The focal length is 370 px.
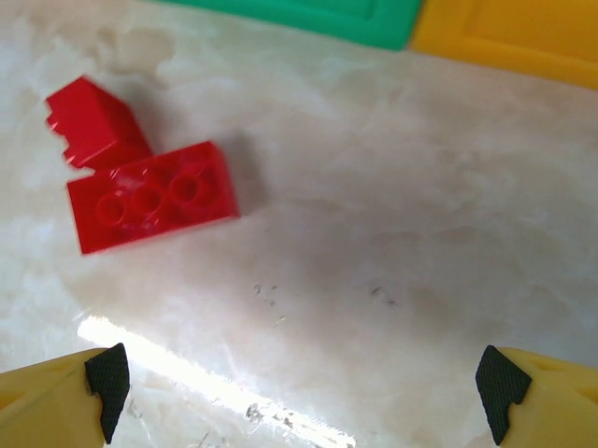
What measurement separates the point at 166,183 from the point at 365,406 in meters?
0.128

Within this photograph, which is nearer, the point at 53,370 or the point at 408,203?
the point at 53,370

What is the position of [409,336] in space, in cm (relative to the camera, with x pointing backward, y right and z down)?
(-15.9, 4.8, 4.7)

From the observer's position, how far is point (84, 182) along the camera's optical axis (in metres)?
0.150

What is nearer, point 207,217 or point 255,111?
point 207,217

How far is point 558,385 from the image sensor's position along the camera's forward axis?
69 millimetres

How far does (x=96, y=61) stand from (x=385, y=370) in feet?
0.646

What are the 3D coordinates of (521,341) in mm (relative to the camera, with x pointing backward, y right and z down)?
(-156, 95, 48)

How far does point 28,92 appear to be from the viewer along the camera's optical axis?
177 mm

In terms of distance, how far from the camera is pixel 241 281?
16.6 cm

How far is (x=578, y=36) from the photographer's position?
120 mm

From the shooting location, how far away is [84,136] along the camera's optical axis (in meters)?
0.141

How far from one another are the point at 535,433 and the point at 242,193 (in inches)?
5.21

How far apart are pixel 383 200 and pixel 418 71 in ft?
0.197

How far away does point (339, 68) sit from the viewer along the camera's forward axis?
166 mm

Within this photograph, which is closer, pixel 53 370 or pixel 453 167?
pixel 53 370

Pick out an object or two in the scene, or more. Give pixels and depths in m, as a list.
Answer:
- red brick (149, 196): 0.150 m
- table (420, 215): 0.161 m

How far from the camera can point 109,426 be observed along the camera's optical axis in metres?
0.086
